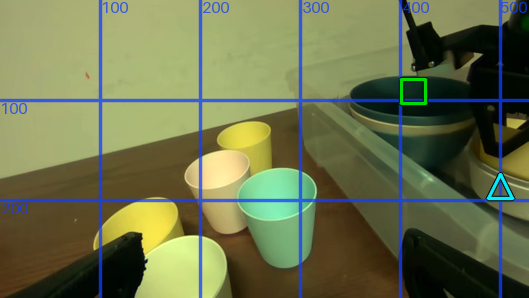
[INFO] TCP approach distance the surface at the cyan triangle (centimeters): 14.4
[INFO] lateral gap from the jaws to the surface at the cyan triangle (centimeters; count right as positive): 22.6
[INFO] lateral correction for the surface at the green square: right
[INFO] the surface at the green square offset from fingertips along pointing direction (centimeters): 33.4
